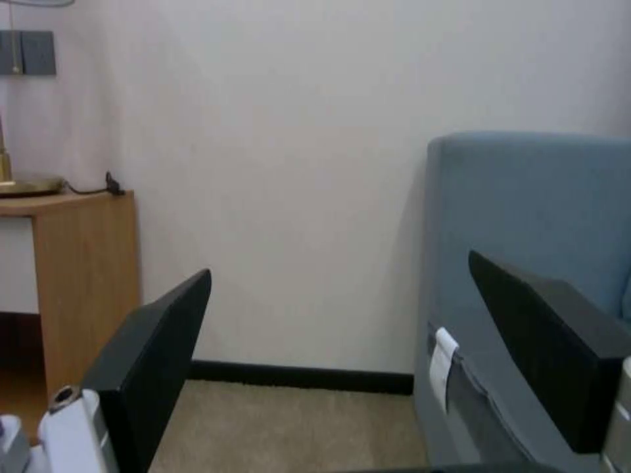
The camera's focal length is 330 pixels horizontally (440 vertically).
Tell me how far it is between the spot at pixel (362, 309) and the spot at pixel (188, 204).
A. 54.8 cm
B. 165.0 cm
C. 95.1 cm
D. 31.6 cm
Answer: A
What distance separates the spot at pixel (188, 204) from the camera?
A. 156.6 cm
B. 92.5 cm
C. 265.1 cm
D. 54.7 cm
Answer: B
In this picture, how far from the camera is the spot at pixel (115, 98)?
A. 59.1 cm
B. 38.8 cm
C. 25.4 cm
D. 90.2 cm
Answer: D
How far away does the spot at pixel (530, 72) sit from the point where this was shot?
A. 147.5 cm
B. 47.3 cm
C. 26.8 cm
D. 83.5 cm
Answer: D
